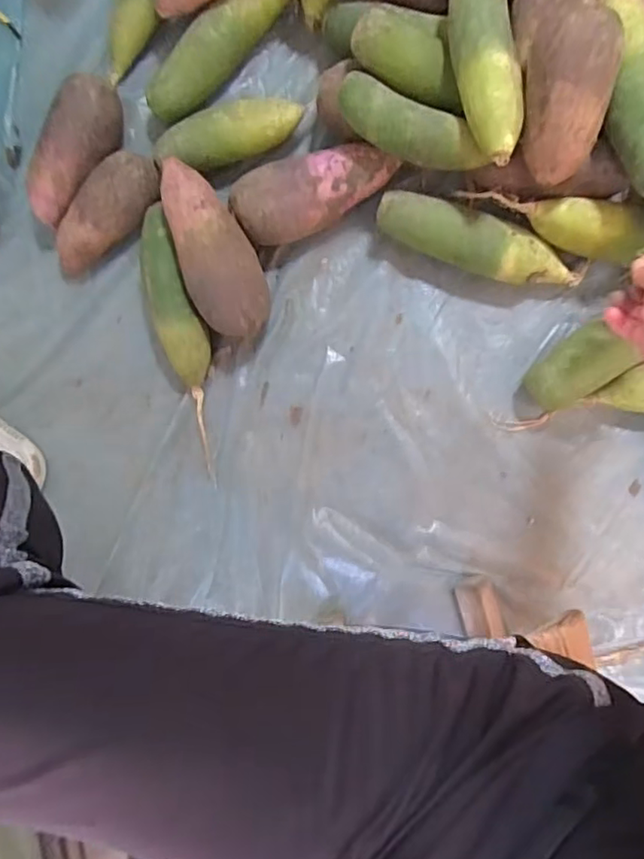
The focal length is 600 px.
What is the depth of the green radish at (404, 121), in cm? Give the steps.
Endpoints: (339, 92), (489, 163)
True size ≈ 15.6 cm
Size in the image = √((489 − 339)² + (163 − 92)²) = 166 px
Distance = focal length × true size / size in the image = 600 × 15.6 / 166 = 56.4 cm
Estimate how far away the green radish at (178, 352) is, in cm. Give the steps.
Endpoints: (157, 202), (210, 474)
True size ≈ 29.4 cm
Size in the image = √((210 − 157)² + (474 − 202)²) = 277 px
Distance = focal length × true size / size in the image = 600 × 29.4 / 277 = 63.7 cm
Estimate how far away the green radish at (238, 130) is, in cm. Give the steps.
Endpoints: (154, 157), (304, 110)
True size ≈ 16.4 cm
Size in the image = √((304 − 154)² + (157 − 110)²) = 157 px
Distance = focal length × true size / size in the image = 600 × 16.4 / 157 = 62.7 cm
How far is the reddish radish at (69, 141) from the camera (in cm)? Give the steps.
Endpoints: (108, 81), (39, 221)
True size ≈ 16.4 cm
Size in the image = √((108 − 39)² + (221 − 81)²) = 156 px
Distance = focal length × true size / size in the image = 600 × 16.4 / 156 = 63.1 cm
